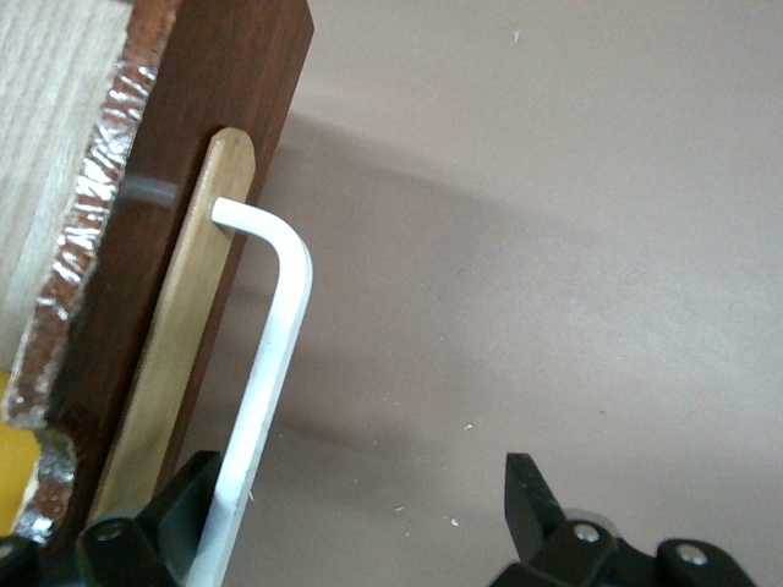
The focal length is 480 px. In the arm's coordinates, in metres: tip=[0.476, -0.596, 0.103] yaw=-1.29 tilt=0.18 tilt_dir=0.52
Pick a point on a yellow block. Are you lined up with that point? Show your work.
Yellow block: at (20, 451)
Spot straight below the gripper: (387, 423)
Gap right in the picture ≈ -0.106 m
Gap up in the picture ≈ 0.015 m, ignoring height (the point only appears below the landing spot because of the viewpoint)
Picture right, in the arm's axes = (cos(yaw), sin(yaw)) = (cos(-1.29), sin(-1.29)) = (0.277, -0.961)
Picture up, in the arm's axes = (-sin(yaw), cos(yaw)) = (0.961, 0.277)
Move = gap right · picture right + gap up · picture up = -0.106 · (0.277, -0.961) + 0.015 · (0.961, 0.277) = (-0.015, 0.106) m
New position = tip + move = (0.476, -0.596) + (-0.015, 0.106) = (0.461, -0.490) m
Distance to move = √((-0.015)² + 0.106²) = 0.107 m
Lined up (within 0.02 m)? 0.107 ≥ 0.02, so no
